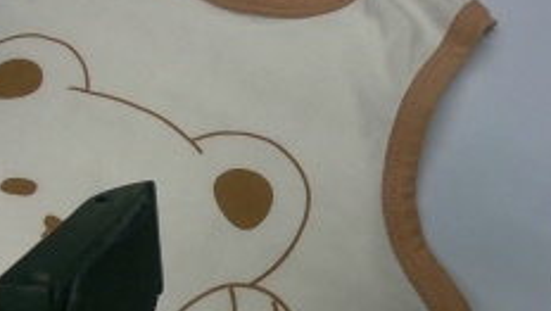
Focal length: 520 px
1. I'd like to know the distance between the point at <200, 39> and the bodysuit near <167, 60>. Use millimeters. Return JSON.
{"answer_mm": 17}
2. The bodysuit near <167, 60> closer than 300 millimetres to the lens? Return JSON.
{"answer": true}
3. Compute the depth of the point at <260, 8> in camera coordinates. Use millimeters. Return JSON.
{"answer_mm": 222}
